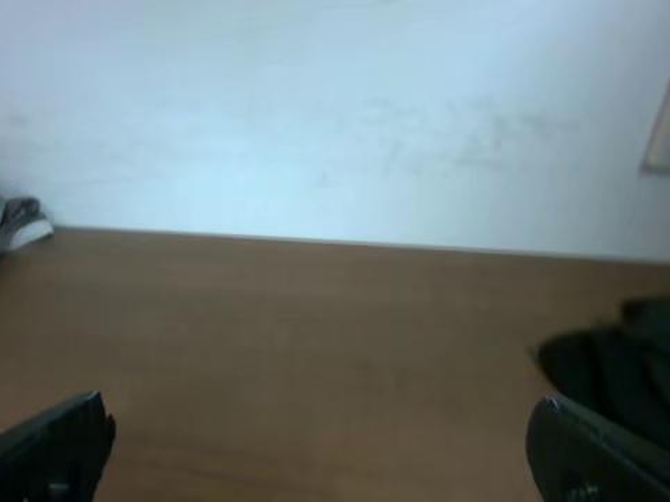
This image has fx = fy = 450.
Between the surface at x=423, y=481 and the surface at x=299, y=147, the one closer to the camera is the surface at x=423, y=481.
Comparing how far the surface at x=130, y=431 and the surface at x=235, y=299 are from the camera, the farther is the surface at x=235, y=299.
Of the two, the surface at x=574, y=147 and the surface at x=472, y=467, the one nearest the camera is the surface at x=472, y=467.
